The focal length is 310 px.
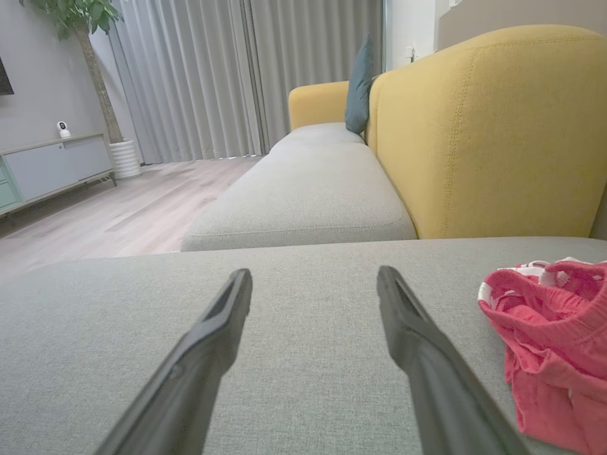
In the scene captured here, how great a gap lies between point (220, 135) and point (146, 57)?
3.724ft

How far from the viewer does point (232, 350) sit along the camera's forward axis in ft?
0.270

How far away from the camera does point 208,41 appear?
3526 millimetres

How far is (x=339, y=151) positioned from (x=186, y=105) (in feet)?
10.089

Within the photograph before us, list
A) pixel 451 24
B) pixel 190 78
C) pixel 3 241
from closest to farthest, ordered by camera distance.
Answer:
pixel 451 24, pixel 3 241, pixel 190 78

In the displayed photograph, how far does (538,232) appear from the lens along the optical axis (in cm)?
57.0

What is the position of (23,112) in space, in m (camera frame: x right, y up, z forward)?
(-2.251, 0.925, 2.535)

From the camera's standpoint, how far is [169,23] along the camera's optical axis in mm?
3487

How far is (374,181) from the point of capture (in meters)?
0.921

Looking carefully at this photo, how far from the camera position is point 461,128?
53.8cm

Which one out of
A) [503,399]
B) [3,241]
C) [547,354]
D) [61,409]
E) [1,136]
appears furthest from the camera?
[1,136]

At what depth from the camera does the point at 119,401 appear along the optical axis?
0.845 ft

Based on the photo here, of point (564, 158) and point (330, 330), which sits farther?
point (564, 158)

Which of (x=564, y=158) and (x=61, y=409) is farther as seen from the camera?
(x=564, y=158)

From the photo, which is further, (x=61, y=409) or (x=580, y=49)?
(x=580, y=49)

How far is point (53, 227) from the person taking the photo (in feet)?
6.735

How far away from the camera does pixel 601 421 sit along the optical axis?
0.166 meters

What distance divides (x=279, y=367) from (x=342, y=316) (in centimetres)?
8.6

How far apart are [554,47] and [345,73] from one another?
3.359 metres

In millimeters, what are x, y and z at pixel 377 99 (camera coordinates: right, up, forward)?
(370, 634, 1588)

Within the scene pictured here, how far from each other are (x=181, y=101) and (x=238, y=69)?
2.594 feet

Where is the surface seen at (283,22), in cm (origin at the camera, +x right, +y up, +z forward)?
(-20.8, 215.5, 341.8)

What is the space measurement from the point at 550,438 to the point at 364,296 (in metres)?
0.199
